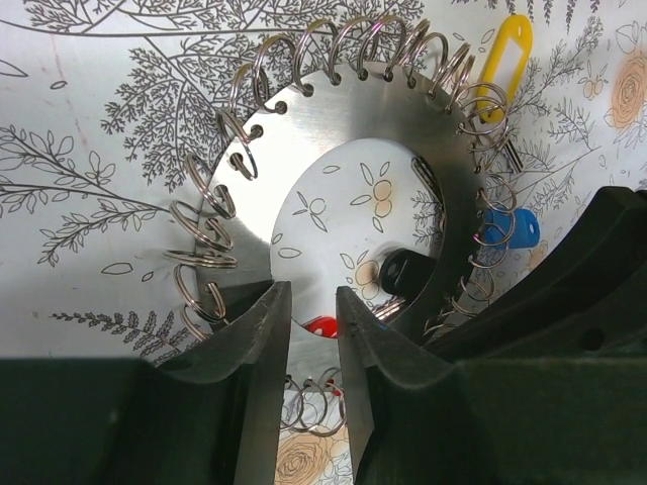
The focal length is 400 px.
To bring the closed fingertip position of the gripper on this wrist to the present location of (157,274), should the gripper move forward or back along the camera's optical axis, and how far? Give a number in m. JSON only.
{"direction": "back", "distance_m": 0.020}

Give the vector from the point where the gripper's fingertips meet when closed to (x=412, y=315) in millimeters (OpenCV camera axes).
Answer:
(48, 16, 42)

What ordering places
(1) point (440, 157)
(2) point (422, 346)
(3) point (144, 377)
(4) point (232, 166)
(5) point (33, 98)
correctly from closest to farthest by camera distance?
(3) point (144, 377)
(5) point (33, 98)
(4) point (232, 166)
(1) point (440, 157)
(2) point (422, 346)

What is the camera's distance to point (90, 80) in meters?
0.105

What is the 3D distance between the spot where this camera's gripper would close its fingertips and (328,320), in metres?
0.027

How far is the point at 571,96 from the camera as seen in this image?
0.214 m

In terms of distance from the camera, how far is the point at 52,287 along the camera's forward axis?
115 mm

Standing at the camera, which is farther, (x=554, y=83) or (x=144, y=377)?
(x=554, y=83)

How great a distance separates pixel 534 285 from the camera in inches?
6.79

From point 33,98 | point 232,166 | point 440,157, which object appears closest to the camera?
point 33,98

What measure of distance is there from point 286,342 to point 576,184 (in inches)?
8.51

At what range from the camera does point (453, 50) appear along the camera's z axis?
0.164 m

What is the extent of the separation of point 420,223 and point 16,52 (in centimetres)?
15.4

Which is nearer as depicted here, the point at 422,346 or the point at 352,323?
the point at 352,323

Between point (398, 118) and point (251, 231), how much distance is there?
0.074m

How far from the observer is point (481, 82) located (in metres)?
0.176

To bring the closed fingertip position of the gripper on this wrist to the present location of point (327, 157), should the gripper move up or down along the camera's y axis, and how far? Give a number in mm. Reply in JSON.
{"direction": "up", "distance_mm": 51}

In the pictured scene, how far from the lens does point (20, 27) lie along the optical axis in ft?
0.313

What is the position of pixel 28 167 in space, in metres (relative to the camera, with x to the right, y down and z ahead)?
(-0.076, -0.021, 0.104)

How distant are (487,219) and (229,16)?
0.151 metres

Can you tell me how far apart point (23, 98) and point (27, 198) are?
0.026 metres

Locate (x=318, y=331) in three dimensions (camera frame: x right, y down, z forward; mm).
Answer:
(1, 37, 170)

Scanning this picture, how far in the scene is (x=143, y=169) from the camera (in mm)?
118

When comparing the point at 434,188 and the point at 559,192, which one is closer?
the point at 434,188

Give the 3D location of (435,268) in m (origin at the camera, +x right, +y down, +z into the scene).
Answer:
(0.058, 0.011, 0.191)

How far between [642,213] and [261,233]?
143mm

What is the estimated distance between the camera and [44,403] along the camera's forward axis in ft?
0.103
